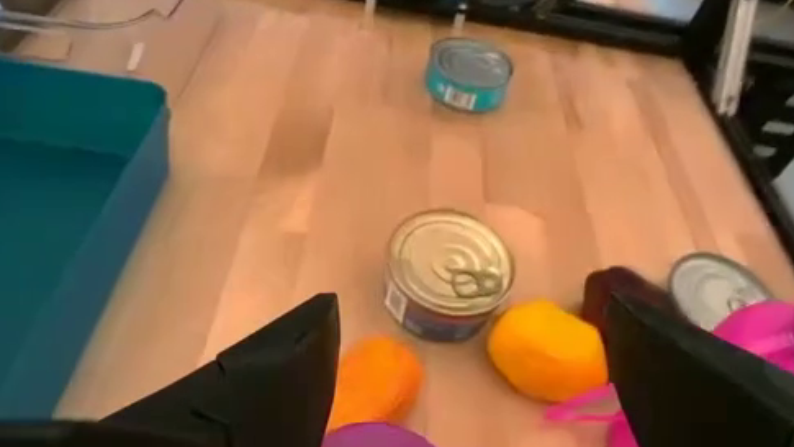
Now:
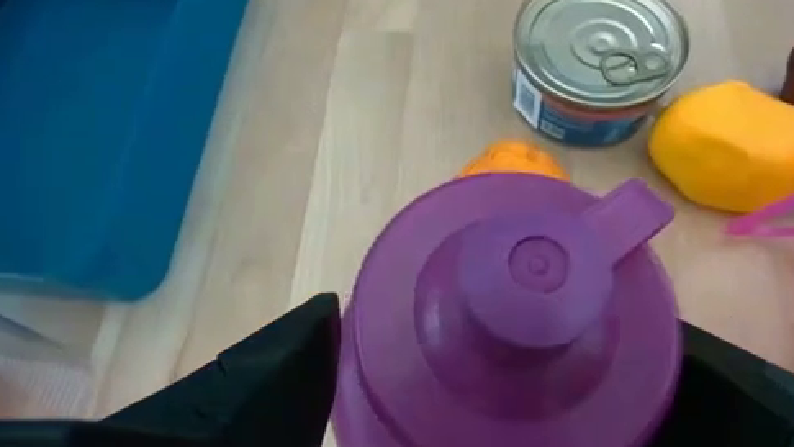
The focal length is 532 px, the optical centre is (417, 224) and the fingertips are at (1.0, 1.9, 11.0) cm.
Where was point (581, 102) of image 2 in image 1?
[436, 309]
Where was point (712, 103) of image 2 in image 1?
[530, 318]
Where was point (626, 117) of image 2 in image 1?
[469, 322]
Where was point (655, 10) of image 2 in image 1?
[493, 242]
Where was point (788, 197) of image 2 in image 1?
[583, 393]
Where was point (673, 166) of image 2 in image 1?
[504, 363]
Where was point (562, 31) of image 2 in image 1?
[424, 251]
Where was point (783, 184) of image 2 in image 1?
[581, 382]
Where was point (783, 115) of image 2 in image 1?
[579, 330]
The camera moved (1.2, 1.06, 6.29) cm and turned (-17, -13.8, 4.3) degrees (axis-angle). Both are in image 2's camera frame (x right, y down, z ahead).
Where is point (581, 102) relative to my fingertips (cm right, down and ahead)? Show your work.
Match in image 1: (436, 309)
Lens distortion: small
Corrected for the turn = (436, 309) rotated by (17, 13.8, -4.3) degrees = (569, 143)
Disparity in y = 143 - 102 = 41 px
Pixels from centre = 143 - 224 = -81 px
Depth = (focal length * move down - pixels from centre * move ahead) / disparity = (532 * 1.06 - (-81) * 6.29) / 41 = (563.92 - (-509.49)) / 41 = 1073.41 / 41 = 26.2 cm
Right of the camera = (x - centre x) * depth / focal length = (581 - 417) * 26.2 / 532 = 8.1 cm
Down from the camera = (y - centre y) * depth / focal length = (102 - 224) * 26.2 / 532 = -6.0 cm
Offset = (right, down, depth) - fingertips = (8.1, -6.0, 26.2) - (1.0, 1.9, 11.0) = (7.1, -7.9, 15.2) cm
If I closed now, would that point be between the fingertips? no
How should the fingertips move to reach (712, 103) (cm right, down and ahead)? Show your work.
Match in image 1: (530, 318)
Lens distortion: small
Corrected for the turn = (530, 318) rotated by (17, 13.8, -4.3) degrees = (675, 145)
Disparity in y = 145 - 103 = 42 px
Pixels from centre = 145 - 224 = -79 px
Depth = (focal length * move down - pixels from centre * move ahead) / disparity = (532 * 1.06 - (-79) * 6.29) / 42 = (563.92 - (-496.91)) / 42 = 1060.83 / 42 = 25.3 cm
Right of the camera: about 14.3 cm
Down from the camera: about -5.8 cm
Offset = (right, down, depth) - fingertips = (14.3, -5.8, 25.3) - (1.0, 1.9, 11.0) = (13.3, -7.7, 14.3) cm
If I closed now, would that point be between the fingertips? no
